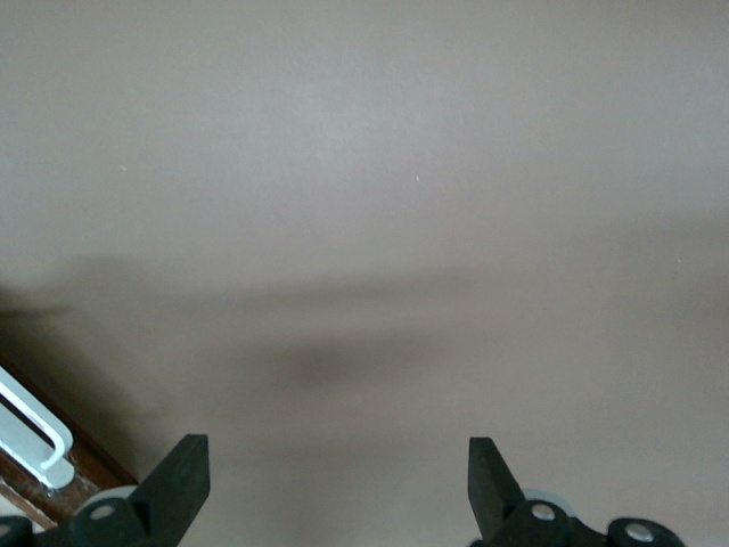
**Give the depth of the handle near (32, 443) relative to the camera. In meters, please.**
I'd say 0.388m.

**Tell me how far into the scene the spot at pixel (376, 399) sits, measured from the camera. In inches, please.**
The depth is 23.0in.

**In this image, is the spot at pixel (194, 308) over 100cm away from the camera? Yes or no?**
No.

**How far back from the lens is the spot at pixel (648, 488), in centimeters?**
Looks like 64.4cm.

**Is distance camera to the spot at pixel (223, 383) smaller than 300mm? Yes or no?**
No.

